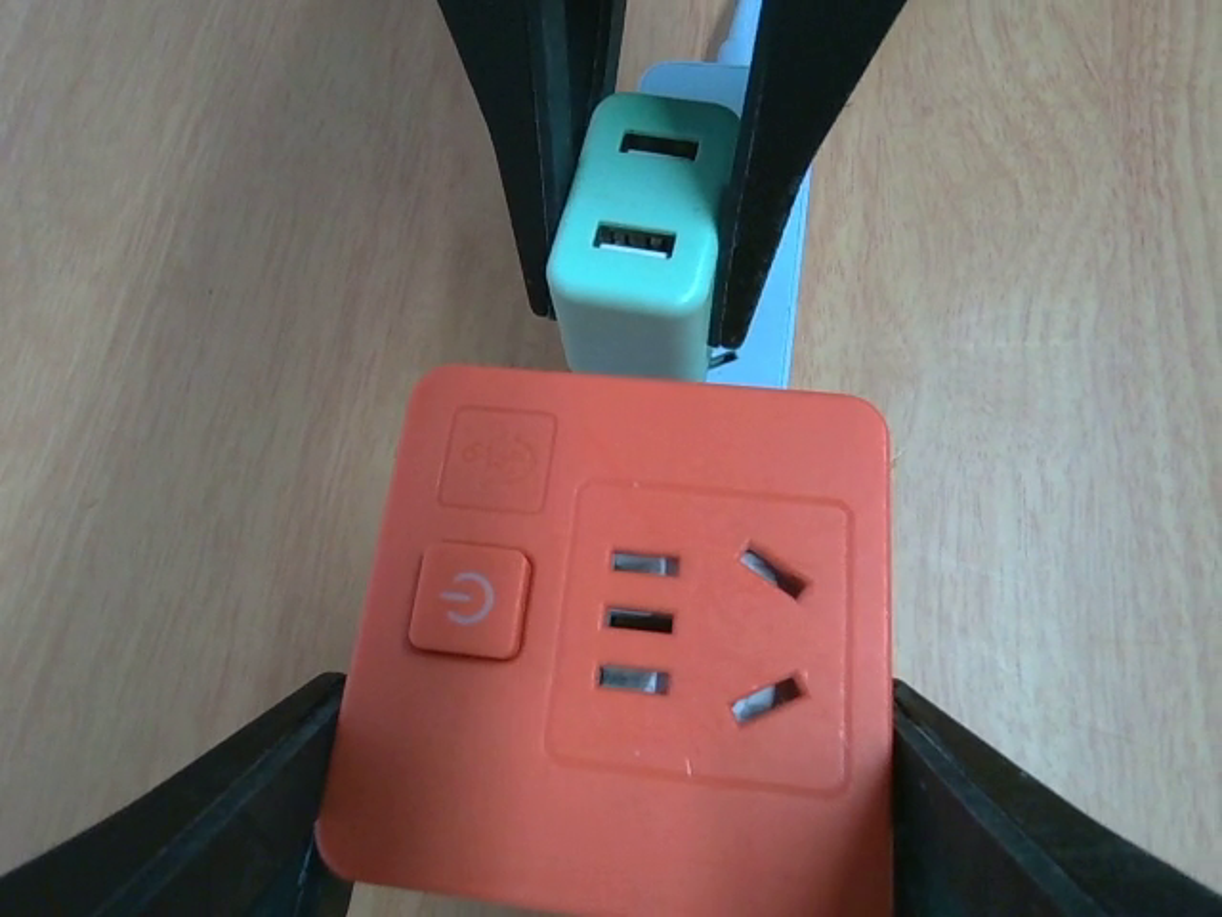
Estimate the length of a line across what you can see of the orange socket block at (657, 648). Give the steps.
Real size ≈ 5.7 cm
Endpoints: (362, 630), (888, 663)
Size in pixels = √((888 - 362)² + (663 - 630)²) = 527 px
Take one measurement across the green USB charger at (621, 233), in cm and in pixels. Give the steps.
Real size ≈ 2.4 cm
Endpoints: (560, 226), (716, 246)
Size in pixels = √((716 - 560)² + (246 - 226)²) = 157 px
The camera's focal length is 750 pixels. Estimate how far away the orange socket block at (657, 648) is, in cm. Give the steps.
Depth = focal length · real size / size in pixels = 750 · 5.7 / 527 = 8.1 cm
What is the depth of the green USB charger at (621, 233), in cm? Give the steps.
Depth = focal length · real size / size in pixels = 750 · 2.4 / 157 = 11.5 cm
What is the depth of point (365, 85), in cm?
22.0
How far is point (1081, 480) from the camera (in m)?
0.18
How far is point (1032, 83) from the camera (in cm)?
21.0
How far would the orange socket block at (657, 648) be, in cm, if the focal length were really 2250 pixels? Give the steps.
Depth = focal length · real size / size in pixels = 2250 · 5.7 / 527 = 24.3 cm
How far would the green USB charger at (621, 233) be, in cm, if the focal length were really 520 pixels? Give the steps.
Depth = focal length · real size / size in pixels = 520 · 2.4 / 157 = 7.9 cm
